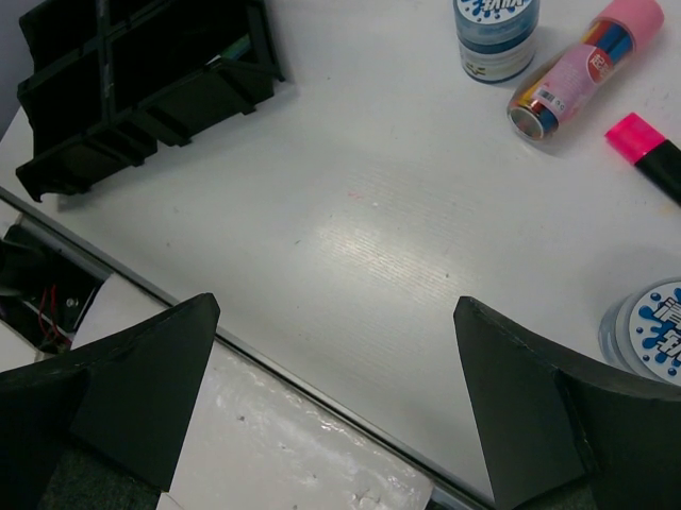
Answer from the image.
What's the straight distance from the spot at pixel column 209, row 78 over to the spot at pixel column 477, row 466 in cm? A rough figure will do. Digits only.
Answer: 41
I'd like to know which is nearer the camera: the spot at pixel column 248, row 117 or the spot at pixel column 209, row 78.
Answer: spot at pixel column 209, row 78
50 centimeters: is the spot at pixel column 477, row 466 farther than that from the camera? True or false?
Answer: False
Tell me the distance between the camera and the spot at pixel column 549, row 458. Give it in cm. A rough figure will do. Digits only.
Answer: 8
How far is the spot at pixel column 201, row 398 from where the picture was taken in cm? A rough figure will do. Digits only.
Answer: 39
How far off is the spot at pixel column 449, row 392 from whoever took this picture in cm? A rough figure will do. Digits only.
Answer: 32
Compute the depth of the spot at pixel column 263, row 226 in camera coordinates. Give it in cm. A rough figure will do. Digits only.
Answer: 42
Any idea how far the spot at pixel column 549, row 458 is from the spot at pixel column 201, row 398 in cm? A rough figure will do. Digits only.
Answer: 37
